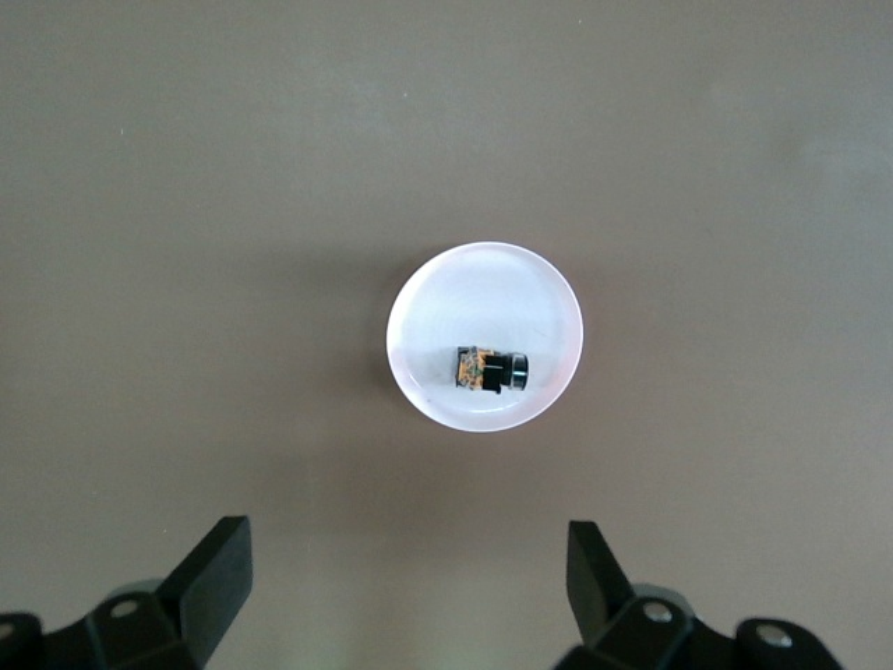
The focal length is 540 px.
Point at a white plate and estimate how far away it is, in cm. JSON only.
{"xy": [484, 293], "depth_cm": 50.8}
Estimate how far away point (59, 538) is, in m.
0.547
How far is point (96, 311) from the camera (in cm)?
48.9
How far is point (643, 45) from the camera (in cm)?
46.2
